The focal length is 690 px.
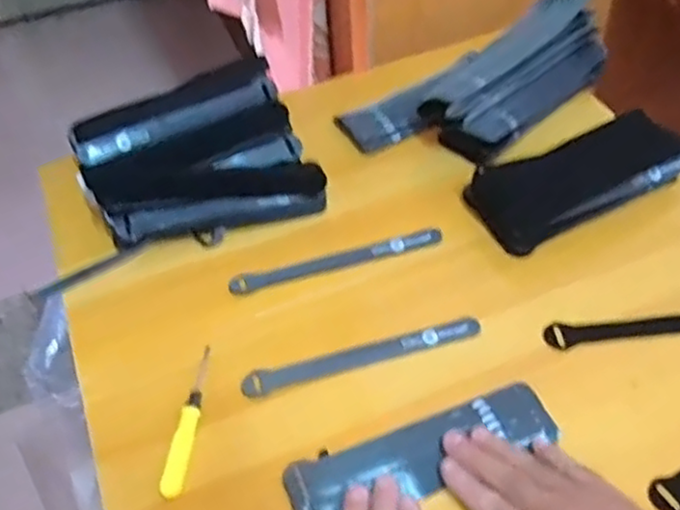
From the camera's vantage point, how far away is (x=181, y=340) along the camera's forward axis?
0.578 metres

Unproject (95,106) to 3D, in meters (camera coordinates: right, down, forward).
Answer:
(-0.711, -0.433, 2.016)

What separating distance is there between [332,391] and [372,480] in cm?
8.5

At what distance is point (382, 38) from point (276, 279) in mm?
408

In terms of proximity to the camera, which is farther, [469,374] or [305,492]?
[469,374]

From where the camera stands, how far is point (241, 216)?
0.666 m

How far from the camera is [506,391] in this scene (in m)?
0.539

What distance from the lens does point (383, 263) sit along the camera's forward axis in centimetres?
63.2

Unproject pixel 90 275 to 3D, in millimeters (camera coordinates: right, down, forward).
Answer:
(-230, 19, 636)

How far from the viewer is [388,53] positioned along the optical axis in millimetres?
898

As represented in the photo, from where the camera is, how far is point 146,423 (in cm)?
52.4

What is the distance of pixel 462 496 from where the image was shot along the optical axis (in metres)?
0.483

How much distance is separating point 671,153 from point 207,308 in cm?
46.4

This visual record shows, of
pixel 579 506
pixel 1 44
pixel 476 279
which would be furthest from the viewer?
pixel 1 44

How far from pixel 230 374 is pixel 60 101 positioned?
5.481ft

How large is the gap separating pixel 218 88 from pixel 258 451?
0.362 m

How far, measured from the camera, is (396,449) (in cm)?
51.7

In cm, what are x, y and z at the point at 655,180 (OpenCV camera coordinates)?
(29.6, -7.0, 65.4)

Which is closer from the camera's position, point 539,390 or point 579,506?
point 579,506

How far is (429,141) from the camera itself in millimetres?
735

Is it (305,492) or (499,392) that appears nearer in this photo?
(305,492)

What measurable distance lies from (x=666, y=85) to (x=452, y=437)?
27.32 inches

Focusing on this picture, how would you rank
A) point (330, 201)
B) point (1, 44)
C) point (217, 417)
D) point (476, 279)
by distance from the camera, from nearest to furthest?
point (217, 417)
point (476, 279)
point (330, 201)
point (1, 44)
